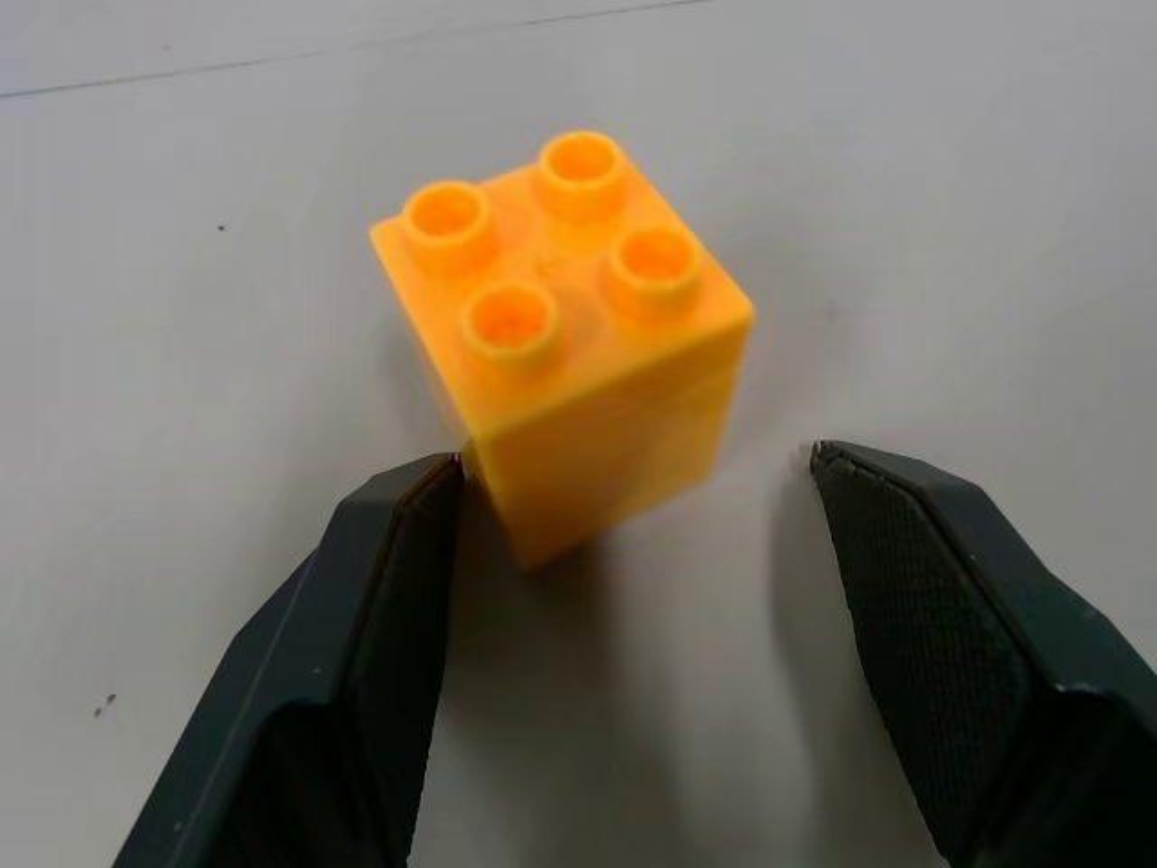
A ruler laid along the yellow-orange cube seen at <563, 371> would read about 2 inches.
